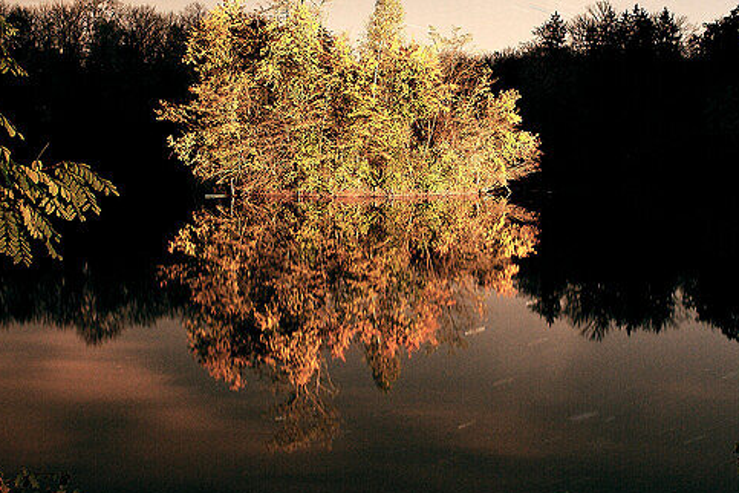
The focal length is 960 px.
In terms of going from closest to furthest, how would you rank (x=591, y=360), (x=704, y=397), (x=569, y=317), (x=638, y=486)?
(x=638, y=486) → (x=704, y=397) → (x=591, y=360) → (x=569, y=317)

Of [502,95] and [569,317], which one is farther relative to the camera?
[502,95]

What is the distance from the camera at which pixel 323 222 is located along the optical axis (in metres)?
50.7

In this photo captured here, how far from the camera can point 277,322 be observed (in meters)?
27.0

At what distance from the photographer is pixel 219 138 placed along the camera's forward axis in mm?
54147

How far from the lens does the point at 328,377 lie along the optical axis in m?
21.3

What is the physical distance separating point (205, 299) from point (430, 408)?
556 inches

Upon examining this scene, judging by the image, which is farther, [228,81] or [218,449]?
[228,81]

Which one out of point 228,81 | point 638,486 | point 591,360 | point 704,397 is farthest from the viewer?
point 228,81

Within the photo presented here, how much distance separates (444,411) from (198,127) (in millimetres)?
41174

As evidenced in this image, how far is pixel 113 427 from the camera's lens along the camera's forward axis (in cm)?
1781

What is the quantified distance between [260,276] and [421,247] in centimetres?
1037

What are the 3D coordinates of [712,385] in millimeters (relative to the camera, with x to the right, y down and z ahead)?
(7391, 2980, 20762)

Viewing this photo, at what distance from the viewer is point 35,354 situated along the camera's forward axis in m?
24.6

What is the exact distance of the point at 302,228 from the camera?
48310mm

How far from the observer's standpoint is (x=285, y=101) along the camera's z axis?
5248cm

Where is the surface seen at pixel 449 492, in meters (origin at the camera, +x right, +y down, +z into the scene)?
(1.18, 3.64, 14.38)

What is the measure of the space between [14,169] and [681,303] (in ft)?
91.6

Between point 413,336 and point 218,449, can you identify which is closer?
point 218,449

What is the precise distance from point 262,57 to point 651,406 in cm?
3808

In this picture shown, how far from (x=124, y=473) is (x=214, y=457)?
1.55m

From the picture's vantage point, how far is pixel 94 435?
17317mm

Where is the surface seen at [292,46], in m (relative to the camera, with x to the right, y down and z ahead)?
(-4.07, -10.64, 51.18)
